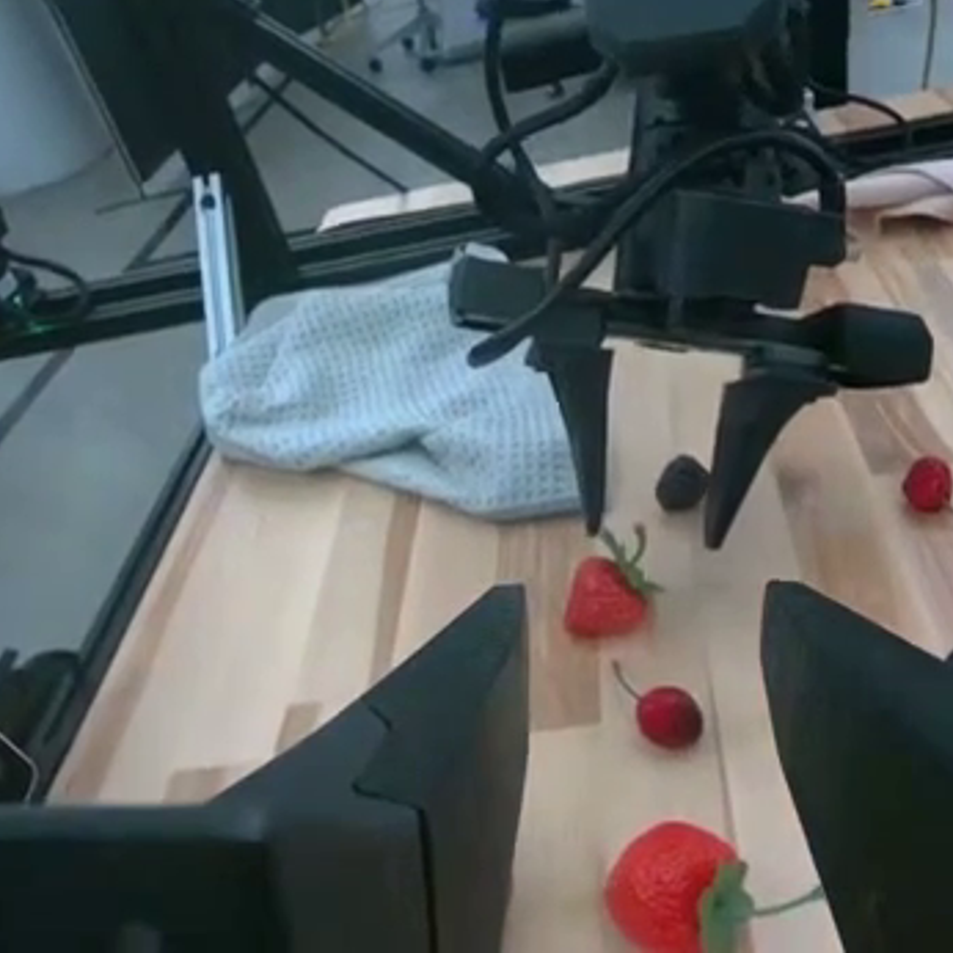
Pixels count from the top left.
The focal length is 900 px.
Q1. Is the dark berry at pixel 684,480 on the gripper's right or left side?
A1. right

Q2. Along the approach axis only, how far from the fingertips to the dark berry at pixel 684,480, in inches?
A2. 11.4 inches

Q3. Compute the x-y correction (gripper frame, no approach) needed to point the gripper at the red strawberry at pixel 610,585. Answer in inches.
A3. right by 0.3 inches / down by 4.6 inches

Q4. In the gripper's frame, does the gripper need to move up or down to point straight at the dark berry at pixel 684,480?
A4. down

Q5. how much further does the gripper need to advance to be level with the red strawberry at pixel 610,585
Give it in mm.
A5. 225 millimetres

